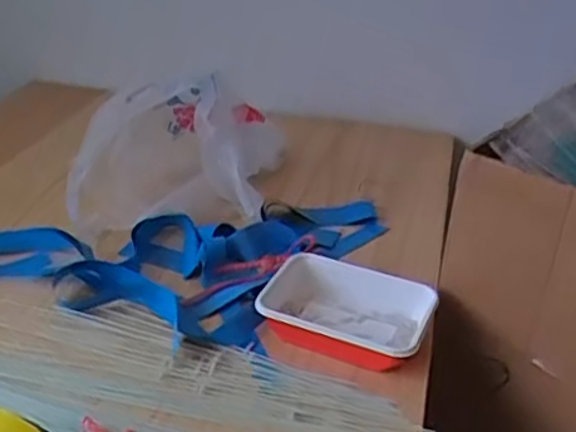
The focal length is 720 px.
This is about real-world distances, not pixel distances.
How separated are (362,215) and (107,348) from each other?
0.395 meters

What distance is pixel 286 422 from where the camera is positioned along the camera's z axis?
2.150 feet

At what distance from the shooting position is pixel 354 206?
974 mm

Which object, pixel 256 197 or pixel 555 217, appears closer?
pixel 555 217

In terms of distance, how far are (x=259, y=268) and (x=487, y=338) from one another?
264mm

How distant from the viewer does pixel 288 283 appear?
2.656 ft

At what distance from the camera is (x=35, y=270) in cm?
83.2

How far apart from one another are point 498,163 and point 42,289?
1.639ft

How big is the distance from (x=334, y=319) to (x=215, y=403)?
18.7 centimetres

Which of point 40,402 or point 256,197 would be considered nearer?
point 40,402

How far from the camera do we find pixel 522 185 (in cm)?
68.7

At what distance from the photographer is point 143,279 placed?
798 millimetres

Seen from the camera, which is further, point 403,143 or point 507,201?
point 403,143

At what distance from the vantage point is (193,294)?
81.8 cm

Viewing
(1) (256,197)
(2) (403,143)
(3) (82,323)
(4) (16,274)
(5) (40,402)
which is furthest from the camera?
(2) (403,143)

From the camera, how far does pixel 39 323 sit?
748 millimetres

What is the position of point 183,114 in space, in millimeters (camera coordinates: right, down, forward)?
(-140, -136, 973)

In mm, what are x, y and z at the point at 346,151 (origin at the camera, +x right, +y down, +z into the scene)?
(105, -115, 1291)

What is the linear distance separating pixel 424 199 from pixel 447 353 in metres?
0.643

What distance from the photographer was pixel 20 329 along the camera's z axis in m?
0.742

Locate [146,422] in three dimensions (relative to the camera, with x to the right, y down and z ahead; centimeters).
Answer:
(-12.8, 18.7, 65.2)

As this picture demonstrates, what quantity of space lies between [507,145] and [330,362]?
27.4cm

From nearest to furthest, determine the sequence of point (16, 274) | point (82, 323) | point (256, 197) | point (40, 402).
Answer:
1. point (40, 402)
2. point (82, 323)
3. point (16, 274)
4. point (256, 197)
